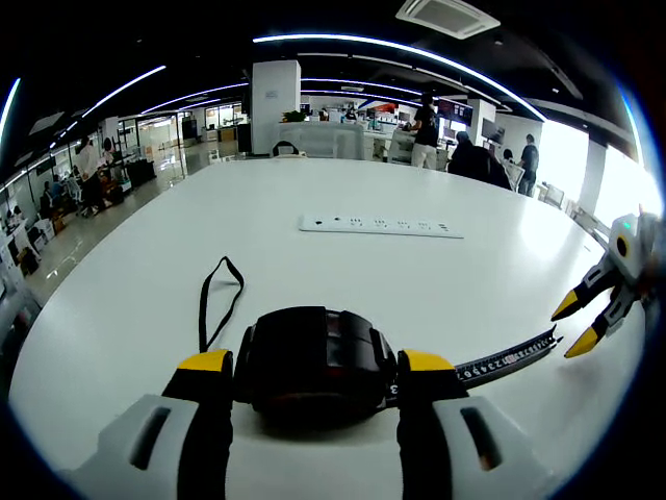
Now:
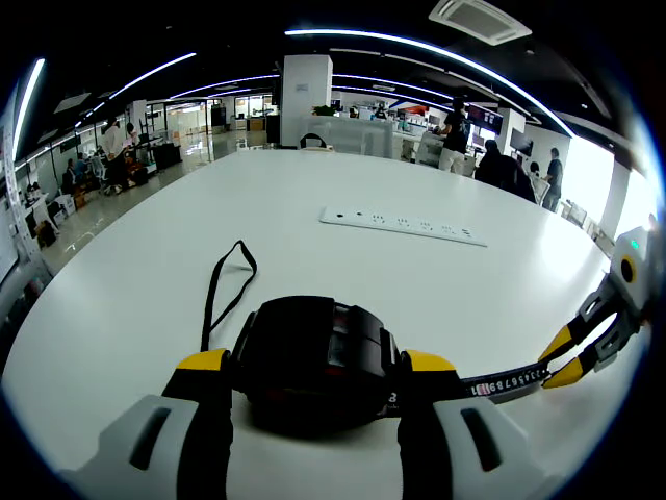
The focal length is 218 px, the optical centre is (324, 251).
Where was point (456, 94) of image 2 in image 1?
[424, 89]
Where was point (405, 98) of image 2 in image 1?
[374, 97]
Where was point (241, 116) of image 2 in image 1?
[212, 127]
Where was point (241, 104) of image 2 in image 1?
[212, 115]
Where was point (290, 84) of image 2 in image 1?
[260, 92]
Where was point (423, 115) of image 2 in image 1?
[392, 112]
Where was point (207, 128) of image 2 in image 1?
[179, 141]
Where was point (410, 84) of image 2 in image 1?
[378, 83]
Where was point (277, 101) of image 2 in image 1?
[247, 109]
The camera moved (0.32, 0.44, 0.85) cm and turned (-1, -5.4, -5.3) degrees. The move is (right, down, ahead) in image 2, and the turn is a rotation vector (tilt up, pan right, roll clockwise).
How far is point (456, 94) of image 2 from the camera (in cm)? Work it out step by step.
Same point in image 1: (424, 89)
Lens distortion: too large to triangulate
Depth ≈ 407.4 cm
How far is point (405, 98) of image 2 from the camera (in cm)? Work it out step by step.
Same point in image 1: (374, 97)
Lens distortion: too large to triangulate
Depth ≈ 468.2 cm
